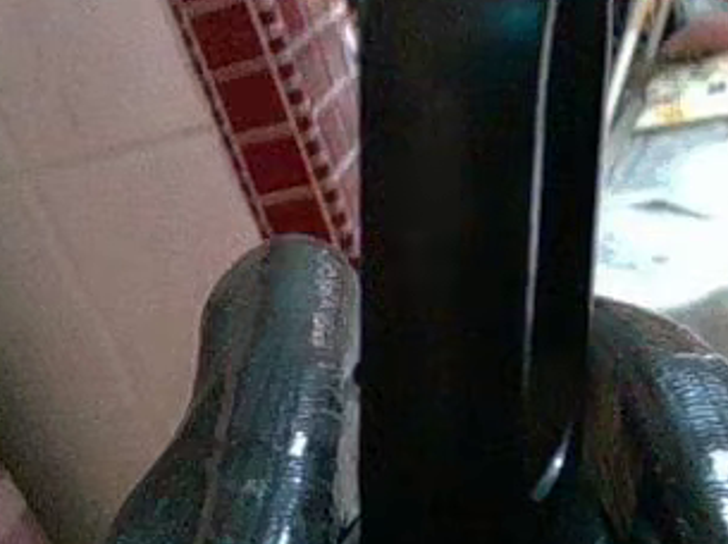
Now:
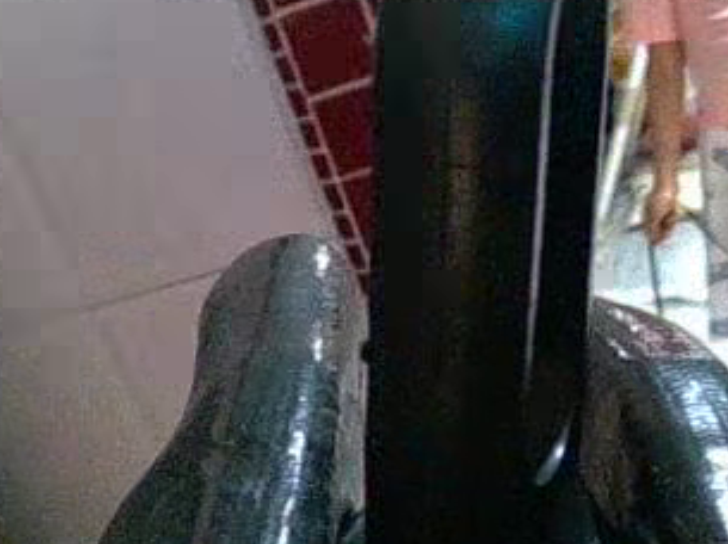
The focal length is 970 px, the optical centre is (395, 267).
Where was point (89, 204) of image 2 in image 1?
[21, 87]
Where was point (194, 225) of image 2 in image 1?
[104, 110]
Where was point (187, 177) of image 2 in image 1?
[96, 70]
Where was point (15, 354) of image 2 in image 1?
out of view
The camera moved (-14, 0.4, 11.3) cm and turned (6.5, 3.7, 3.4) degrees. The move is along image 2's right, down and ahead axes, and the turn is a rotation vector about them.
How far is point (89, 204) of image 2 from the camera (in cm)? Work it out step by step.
Match in image 1: (21, 87)
Lens distortion: small
Corrected for the turn = (21, 87) rotated by (-6.5, -3.7, -3.4) degrees = (-54, 220)
Parallax in x = -54 − 89 = -143 px
Pixels from centre = -54 − 395 = -449 px
Depth = (focal length × move right − pixels from centre × move ahead) ÷ parallax = (970 × (-14) − (-449) × 11.3) ÷ (-143) = (-13580 − (-5073.7)) ÷ (-143) = -8506.3 ÷ (-143) = 59.5 cm
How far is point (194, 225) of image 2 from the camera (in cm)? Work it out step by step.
Match in image 1: (104, 110)
Lens distortion: small
Corrected for the turn = (104, 110) rotated by (-6.5, -3.7, -3.4) degrees = (32, 239)
Parallax in x = 32 − 194 = -162 px
Pixels from centre = 32 − 395 = -363 px
Depth = (focal length × move right − pixels from centre × move ahead) ÷ parallax = (970 × (-14) − (-363) × 11.3) ÷ (-162) = (-13580 − (-4101.9)) ÷ (-162) = -9478.1 ÷ (-162) = 58.5 cm
